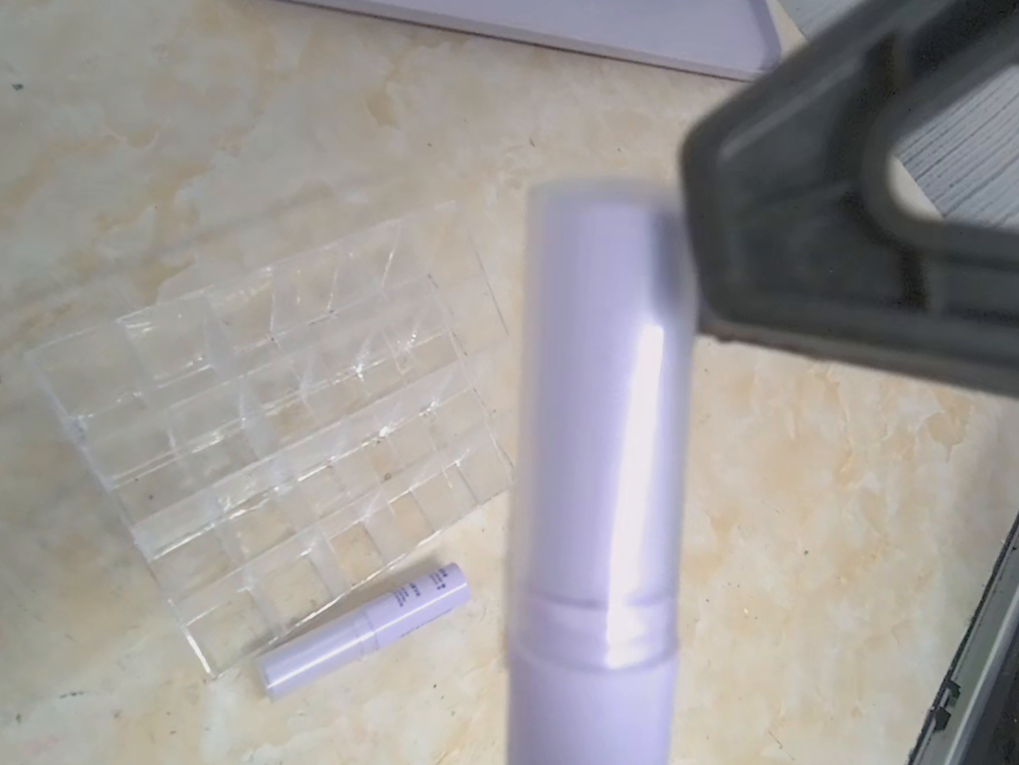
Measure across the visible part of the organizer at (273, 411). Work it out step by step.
Actual span ≈ 12.8 cm
Opposite edges: (239, 280), (398, 563)
Span in pixels = √((398 - 239)² + (563 - 280)²) = 325 px
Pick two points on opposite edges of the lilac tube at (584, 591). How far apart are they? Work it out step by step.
Actual span ≈ 1.4 cm
Opposite edges: (509, 587), (676, 596)
Span in pixels = √((676 - 509)² + (596 - 587)²) = 167 px
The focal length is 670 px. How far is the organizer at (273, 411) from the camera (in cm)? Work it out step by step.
Distance = focal length · actual span / span in pixels = 670 · 12.8 / 325 = 26.4 cm
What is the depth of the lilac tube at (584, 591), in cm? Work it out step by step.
Distance = focal length · actual span / span in pixels = 670 · 1.4 / 167 = 5.6 cm
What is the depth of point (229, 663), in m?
0.239
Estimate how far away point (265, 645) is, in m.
0.246
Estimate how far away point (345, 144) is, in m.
0.321
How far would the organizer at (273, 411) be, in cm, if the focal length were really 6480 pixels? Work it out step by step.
Distance = focal length · actual span / span in pixels = 6480 · 12.8 / 325 = 255.2 cm
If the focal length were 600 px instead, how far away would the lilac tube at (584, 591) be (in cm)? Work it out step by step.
Distance = focal length · actual span / span in pixels = 600 · 1.4 / 167 = 5.0 cm
